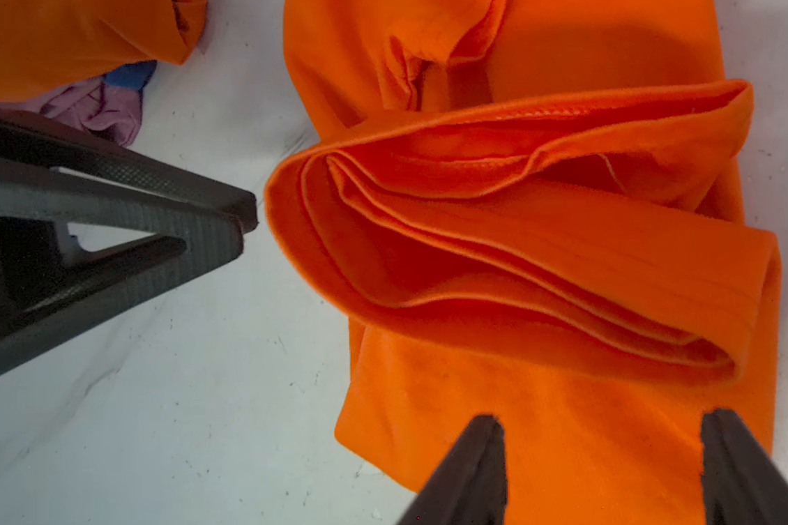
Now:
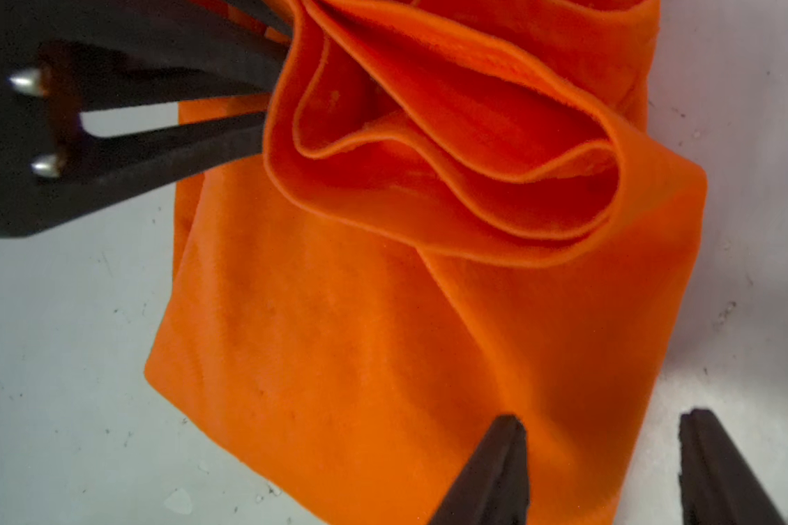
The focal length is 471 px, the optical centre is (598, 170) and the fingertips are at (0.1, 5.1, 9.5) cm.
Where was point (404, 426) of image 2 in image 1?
[586, 451]
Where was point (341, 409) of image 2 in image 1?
[525, 446]
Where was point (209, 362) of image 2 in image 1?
[397, 422]
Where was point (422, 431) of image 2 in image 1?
[602, 452]
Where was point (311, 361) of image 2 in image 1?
[490, 410]
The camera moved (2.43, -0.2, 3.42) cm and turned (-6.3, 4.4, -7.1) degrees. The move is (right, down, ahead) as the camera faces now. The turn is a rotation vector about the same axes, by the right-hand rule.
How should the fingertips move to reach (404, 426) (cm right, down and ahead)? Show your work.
Same point in image 1: (586, 451)
Lens distortion: small
With the camera's turn undone = (586, 451) rotated by (6.3, -4.4, 7.1) degrees = (521, 381)
Parallax in x = 521 − 404 = 117 px
Pixels from centre = 521 − 598 = -77 px
Depth = (focal length × move right − pixels from centre × move ahead) ÷ parallax = (471 × 2.43 − (-77) × 3.42) ÷ 117 = (1144.53 − (-263.34)) ÷ 117 = 1407.87 ÷ 117 = 12.0 cm
Right of the camera ≈ -5.0 cm
Down from the camera ≈ 6.1 cm
Offset = (right, down, depth) − fingertips = (-5.0, 6.1, 12.0) − (0.1, 5.1, 9.5) = (-5.1, 1.0, 2.5) cm
Between the fingers? no
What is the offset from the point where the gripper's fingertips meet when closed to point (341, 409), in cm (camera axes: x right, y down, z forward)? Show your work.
Same point in image 1: (525, 446)
Lens distortion: small
With the camera's turn undone = (525, 446) rotated by (6.3, -4.4, 7.1) degrees = (463, 372)
Parallax in x = 463 − 341 = 122 px
Pixels from centre = 463 − 598 = -135 px
Depth = (focal length × move right − pixels from centre × move ahead) ÷ parallax = (471 × 2.43 − (-135) × 3.42) ÷ 122 = (1144.53 − (-461.7)) ÷ 122 = 1606.23 ÷ 122 = 13.2 cm
Right of the camera ≈ -7.3 cm
Down from the camera ≈ 6.2 cm
Offset = (right, down, depth) − fingertips = (-7.3, 6.2, 13.2) − (0.1, 5.1, 9.5) = (-7.4, 1.1, 3.7) cm
Between the fingers? no
